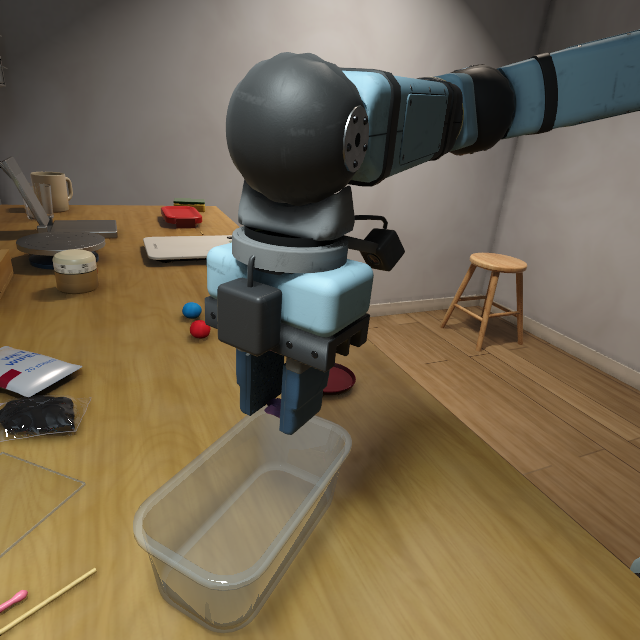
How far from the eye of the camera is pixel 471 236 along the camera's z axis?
9.126ft

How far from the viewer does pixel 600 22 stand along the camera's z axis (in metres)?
2.139

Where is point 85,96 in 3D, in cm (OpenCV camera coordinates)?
(-90.2, -85.9, 172.6)

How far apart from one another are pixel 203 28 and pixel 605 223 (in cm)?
203.6

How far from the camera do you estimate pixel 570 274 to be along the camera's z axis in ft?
7.893

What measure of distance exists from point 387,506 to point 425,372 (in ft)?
5.954

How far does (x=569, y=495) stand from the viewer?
57.17 inches

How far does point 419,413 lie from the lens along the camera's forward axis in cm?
49.5

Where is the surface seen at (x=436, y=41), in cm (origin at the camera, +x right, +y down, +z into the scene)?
(57.1, -136.5, 220.0)

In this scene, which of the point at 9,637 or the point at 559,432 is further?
the point at 559,432

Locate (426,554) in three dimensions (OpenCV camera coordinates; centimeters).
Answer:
(7.8, 17.2, 33.0)

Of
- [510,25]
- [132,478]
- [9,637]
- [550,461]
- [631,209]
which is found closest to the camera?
[9,637]

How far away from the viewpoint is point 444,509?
0.371 m

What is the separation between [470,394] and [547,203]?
4.120 ft

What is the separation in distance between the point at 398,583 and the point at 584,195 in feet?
8.230

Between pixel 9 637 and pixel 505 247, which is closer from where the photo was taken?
pixel 9 637

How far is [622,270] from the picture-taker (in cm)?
215.5

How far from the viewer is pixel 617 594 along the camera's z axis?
1.025 feet

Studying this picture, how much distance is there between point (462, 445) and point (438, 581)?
0.162 m

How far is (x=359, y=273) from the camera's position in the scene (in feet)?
0.852

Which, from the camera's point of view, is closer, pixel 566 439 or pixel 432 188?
pixel 566 439

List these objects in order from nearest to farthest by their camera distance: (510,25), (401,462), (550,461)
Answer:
(401,462), (550,461), (510,25)

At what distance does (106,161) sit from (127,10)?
55.4 centimetres
